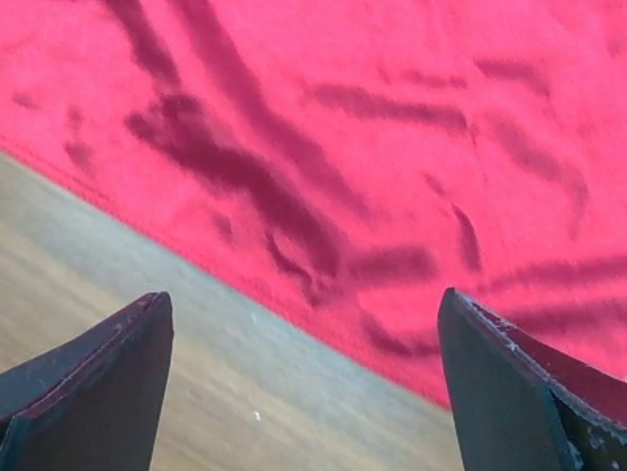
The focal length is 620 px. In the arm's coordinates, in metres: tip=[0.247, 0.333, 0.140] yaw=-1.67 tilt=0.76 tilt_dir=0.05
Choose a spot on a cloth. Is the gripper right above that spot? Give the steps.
Cloth: pixel (368, 75)
Where the gripper would land: (345, 235)
Gap right in the picture ≈ 0.009 m
Gap up in the picture ≈ 0.068 m
Picture right, in the arm's axes = (cos(yaw), sin(yaw)) = (cos(-1.67), sin(-1.67)) = (-0.099, -0.995)
Picture up, in the arm's axes = (-sin(yaw), cos(yaw)) = (0.995, -0.099)
Move = gap right * picture right + gap up * picture up = 0.009 * (-0.099, -0.995) + 0.068 * (0.995, -0.099) = (0.067, -0.016) m
Target = tip + move = (0.247, 0.333) + (0.067, -0.016) = (0.314, 0.317) m
Length of the move = sqrt(0.067^2 + (-0.016)^2) = 0.069 m
Lined up (within 0.02 m)? 0.069 >= 0.02, so no
